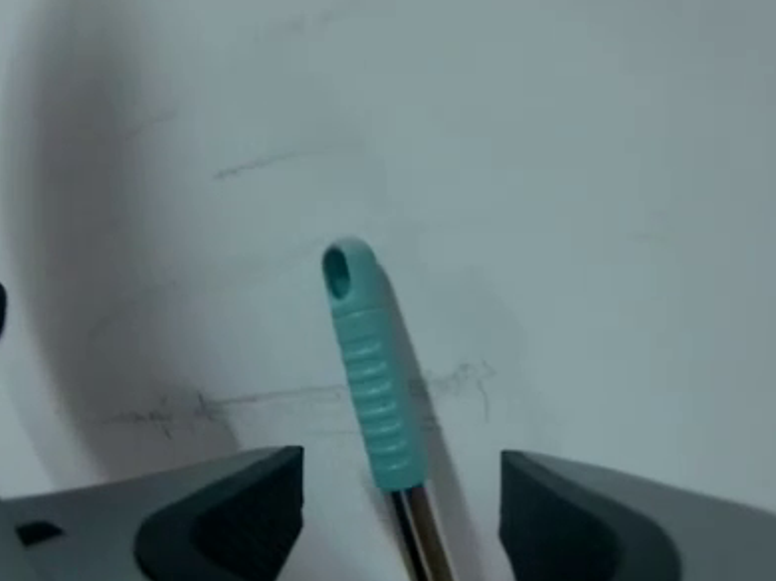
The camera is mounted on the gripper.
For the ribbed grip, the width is 0.021 m.
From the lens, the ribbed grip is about 0.107 m away.
